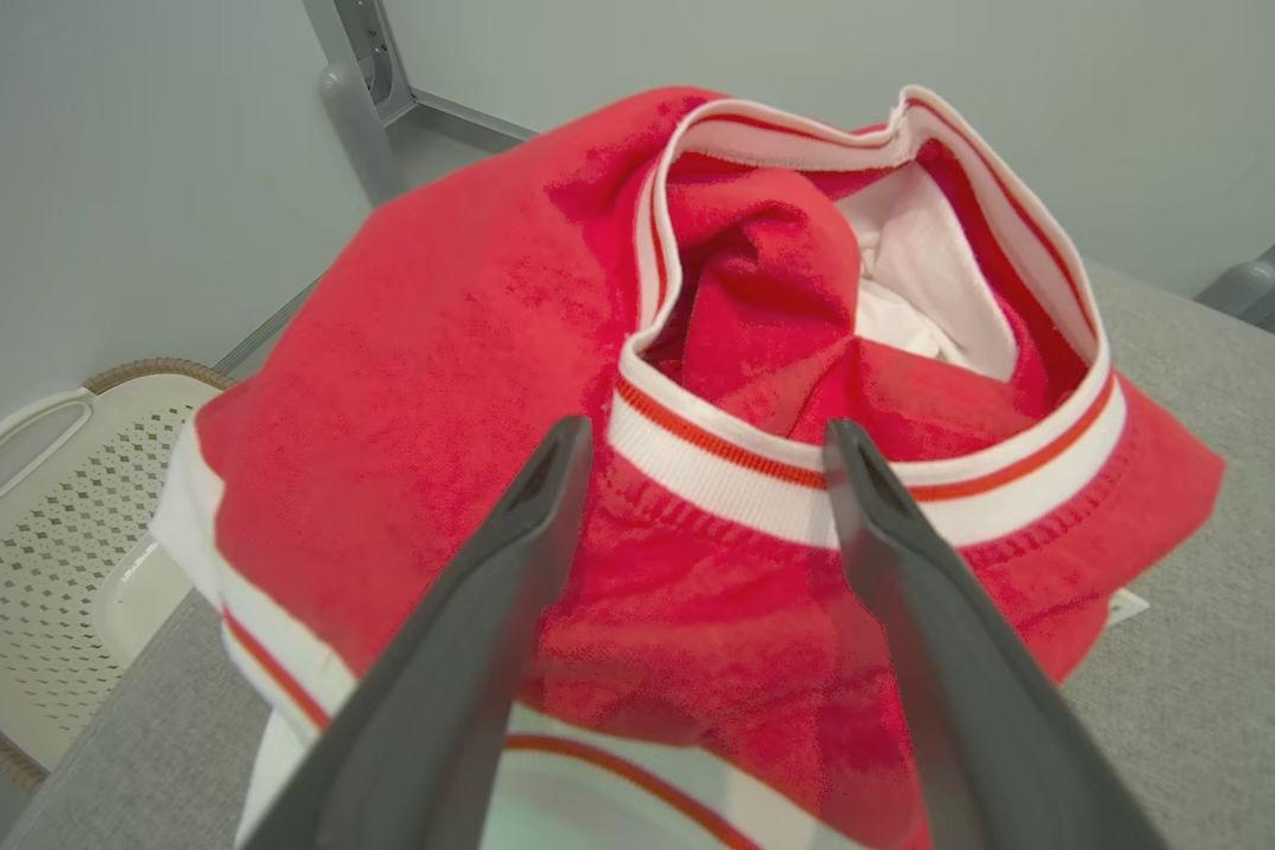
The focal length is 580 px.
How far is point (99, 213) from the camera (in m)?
0.378
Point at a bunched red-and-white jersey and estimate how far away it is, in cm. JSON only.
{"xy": [432, 391], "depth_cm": 11.7}
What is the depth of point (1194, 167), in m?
0.446
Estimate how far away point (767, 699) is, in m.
0.096
